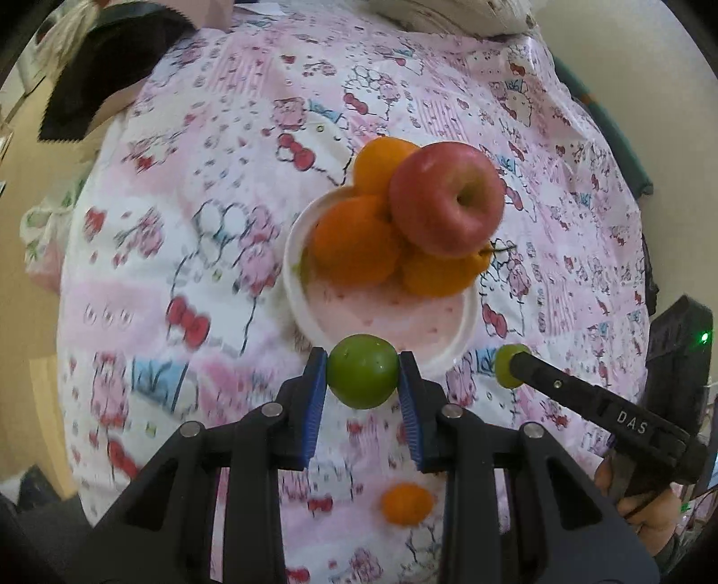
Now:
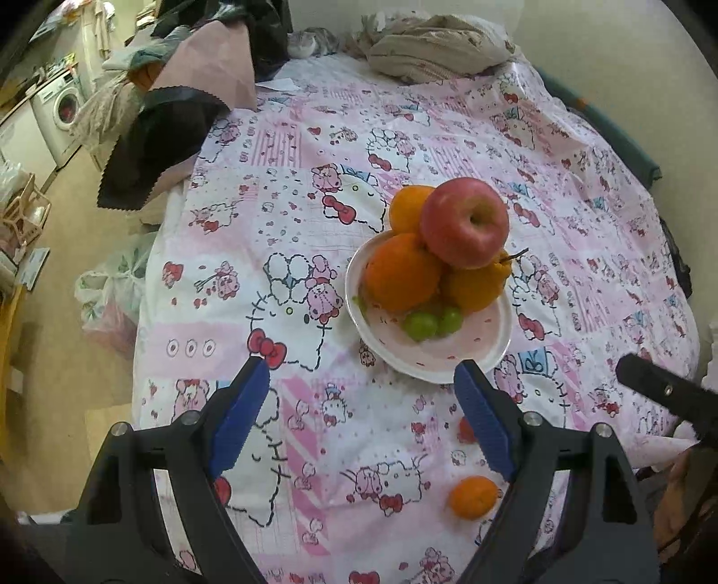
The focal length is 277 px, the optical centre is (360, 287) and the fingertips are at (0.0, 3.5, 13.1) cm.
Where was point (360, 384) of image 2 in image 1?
[291, 374]
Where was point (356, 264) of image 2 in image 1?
[304, 223]
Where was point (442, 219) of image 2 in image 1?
[422, 189]
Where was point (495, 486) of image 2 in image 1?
[429, 492]
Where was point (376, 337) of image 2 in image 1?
[314, 317]
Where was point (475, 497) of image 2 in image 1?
[408, 502]
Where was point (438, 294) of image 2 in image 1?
[396, 272]
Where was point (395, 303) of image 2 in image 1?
[343, 276]
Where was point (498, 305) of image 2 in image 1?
[464, 294]
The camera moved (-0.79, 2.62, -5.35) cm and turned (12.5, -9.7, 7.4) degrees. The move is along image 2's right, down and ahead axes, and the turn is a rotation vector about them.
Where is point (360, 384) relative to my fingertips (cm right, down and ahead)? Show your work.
Match in image 1: (291, 374)
Lens distortion: small
Without the rotation = (291, 374) rotated by (-12.5, 9.7, -7.4) degrees = (351, 449)
Disparity in y = 449 - 384 = 65 px
Pixels from centre = 449 - 287 = 162 px
Depth = (focal length * move down - pixels from centre * move ahead) / disparity = (277 * 2.62 - 162 * (-5.35)) / 65 = (725.74 - (-866.7)) / 65 = 1592.44 / 65 = 24.5 cm
Right of the camera ~ 0.0 cm
Down from the camera ~ 8.9 cm
Offset = (right, down, depth) - fingertips = (0.0, 8.9, 24.5) - (0.0, 3.5, 13.1) = (0.0, 5.4, 11.4) cm
Would the fingertips close on that exact spot? no
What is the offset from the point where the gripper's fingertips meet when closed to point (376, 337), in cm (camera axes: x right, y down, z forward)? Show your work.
Match in image 1: (314, 317)
Lens distortion: small
Without the rotation = (314, 317) rotated by (-12.5, 9.7, -7.4) degrees = (369, 383)
Disparity in y = 383 - 337 = 46 px
Pixels from centre = 383 - 287 = 96 px
Depth = (focal length * move down - pixels from centre * move ahead) / disparity = (277 * 2.62 - 96 * (-5.35)) / 46 = (725.74 - (-513.6)) / 46 = 1239.34 / 46 = 26.9 cm
Right of the camera = (x - centre x) * depth / focal length = (376 - 360) * 26.9 / 277 = 1.6 cm
Down from the camera = (y - centre y) * depth / focal length = (337 - 287) * 26.9 / 277 = 4.9 cm
Offset = (right, down, depth) - fingertips = (1.6, 4.9, 26.9) - (0.0, 3.5, 13.1) = (1.6, 1.4, 13.8) cm
Would the fingertips close on that exact spot? no
